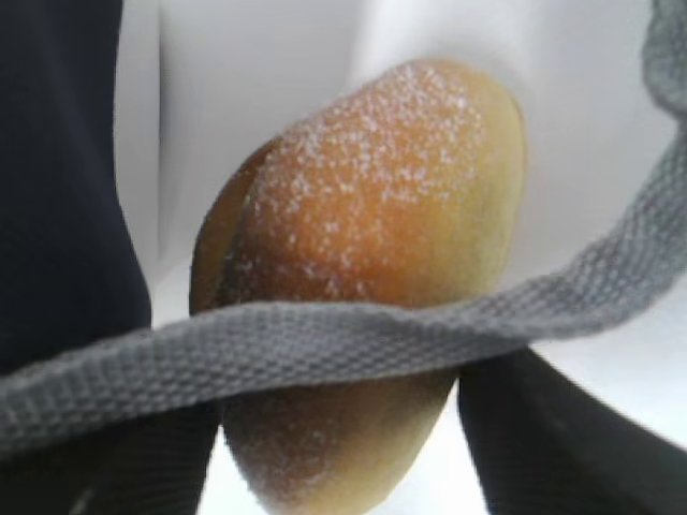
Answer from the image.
The straight-line distance between the bread located at column 376, row 215 and the point at column 93, row 447 is 5.2 centimeters.
The estimated depth of the bread located at column 376, row 215 from the camera is 8.7 centimeters.
Given the point at column 424, row 34 and the point at column 186, row 460, the farther one from the lens is the point at column 424, row 34.
The estimated depth of the point at column 93, row 447 from the camera is 6.9 centimeters.
